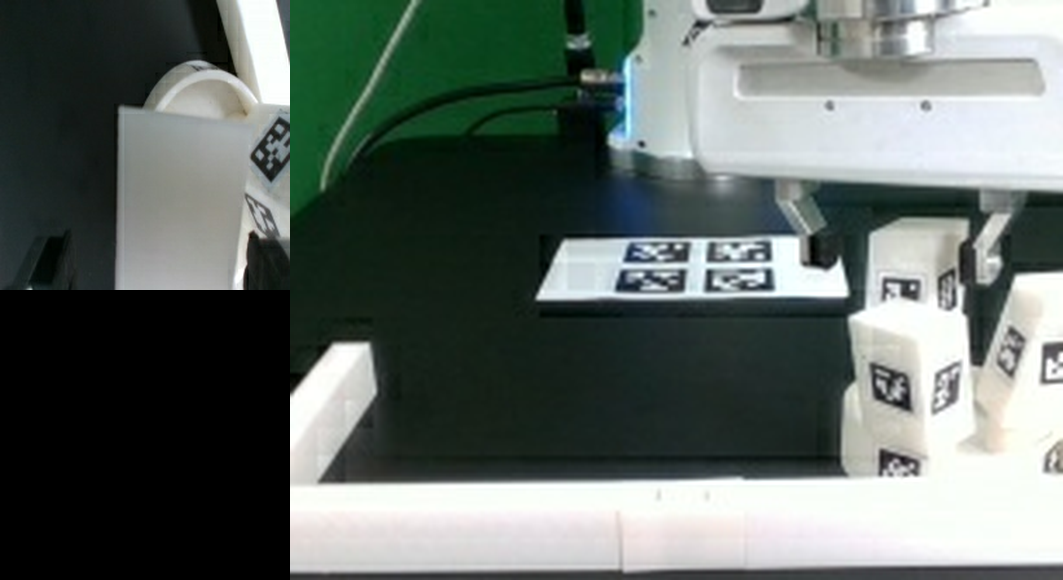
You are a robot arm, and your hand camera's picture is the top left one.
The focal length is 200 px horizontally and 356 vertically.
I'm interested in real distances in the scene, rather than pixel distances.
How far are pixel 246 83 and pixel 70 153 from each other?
0.438 feet

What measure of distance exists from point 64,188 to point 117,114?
0.06 meters

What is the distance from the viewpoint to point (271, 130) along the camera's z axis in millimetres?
112

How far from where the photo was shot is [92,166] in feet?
0.54

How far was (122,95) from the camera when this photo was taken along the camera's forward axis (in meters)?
0.15

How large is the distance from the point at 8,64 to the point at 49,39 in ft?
0.10

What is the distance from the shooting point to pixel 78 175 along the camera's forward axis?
0.540 feet

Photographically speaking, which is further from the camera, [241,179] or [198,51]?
[198,51]

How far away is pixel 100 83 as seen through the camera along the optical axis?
152mm

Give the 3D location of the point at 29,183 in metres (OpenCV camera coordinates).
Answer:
(-0.093, 0.018, 0.163)

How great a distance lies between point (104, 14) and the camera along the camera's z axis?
144mm

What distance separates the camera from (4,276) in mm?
177

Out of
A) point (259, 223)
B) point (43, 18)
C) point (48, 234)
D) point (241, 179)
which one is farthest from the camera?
point (48, 234)

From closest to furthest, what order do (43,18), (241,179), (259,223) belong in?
(241,179) → (259,223) → (43,18)

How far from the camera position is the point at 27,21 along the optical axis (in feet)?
0.46

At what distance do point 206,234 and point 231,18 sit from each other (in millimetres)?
102

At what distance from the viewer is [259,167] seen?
106 millimetres

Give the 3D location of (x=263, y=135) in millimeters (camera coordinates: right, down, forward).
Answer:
(65, -2, 115)

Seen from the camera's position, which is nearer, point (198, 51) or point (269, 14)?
point (269, 14)

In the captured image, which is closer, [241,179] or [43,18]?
[241,179]

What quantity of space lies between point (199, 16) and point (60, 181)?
129mm

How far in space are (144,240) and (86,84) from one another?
0.11m

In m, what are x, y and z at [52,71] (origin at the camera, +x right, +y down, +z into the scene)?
(-0.068, -0.029, 0.148)
